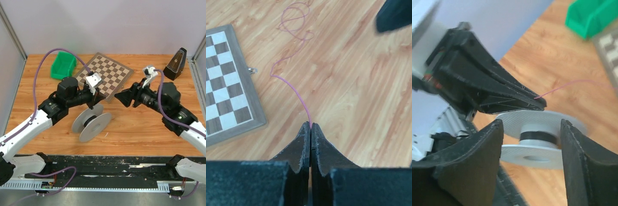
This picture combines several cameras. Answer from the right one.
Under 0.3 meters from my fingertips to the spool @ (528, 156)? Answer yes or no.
yes
